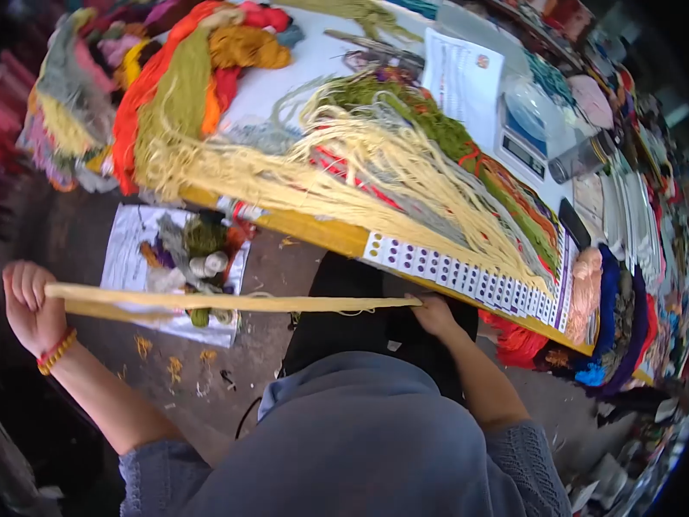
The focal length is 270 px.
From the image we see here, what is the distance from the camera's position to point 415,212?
401 mm

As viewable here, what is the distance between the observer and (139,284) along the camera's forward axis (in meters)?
0.889

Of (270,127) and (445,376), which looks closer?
(270,127)

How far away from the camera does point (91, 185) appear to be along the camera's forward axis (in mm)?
422

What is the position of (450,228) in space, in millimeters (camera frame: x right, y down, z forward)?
(177, -50, 417)

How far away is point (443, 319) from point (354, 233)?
0.693ft

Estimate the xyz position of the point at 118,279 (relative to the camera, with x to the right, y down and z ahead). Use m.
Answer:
(-0.992, 0.083, 0.855)

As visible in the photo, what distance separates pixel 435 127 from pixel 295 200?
0.273 meters

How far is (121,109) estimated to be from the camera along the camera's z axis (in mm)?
286

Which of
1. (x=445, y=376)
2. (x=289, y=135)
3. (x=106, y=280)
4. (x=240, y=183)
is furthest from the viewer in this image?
(x=106, y=280)

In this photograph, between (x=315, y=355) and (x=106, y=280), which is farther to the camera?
(x=106, y=280)

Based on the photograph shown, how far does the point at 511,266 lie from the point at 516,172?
21.4 cm

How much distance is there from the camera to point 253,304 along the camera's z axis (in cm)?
28.2

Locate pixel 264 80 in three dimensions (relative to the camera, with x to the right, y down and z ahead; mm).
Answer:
(-150, -362, 429)

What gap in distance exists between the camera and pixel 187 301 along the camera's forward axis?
242mm

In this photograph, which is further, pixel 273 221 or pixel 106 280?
pixel 106 280

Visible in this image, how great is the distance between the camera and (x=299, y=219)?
1.284ft

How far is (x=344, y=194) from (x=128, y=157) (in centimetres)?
37.5

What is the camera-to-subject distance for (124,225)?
908 millimetres

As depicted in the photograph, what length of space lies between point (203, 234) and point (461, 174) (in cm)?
93.1

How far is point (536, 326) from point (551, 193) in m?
0.312

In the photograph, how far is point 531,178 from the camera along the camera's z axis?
46.8 centimetres

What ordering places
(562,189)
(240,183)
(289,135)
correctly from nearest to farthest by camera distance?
(240,183) < (289,135) < (562,189)
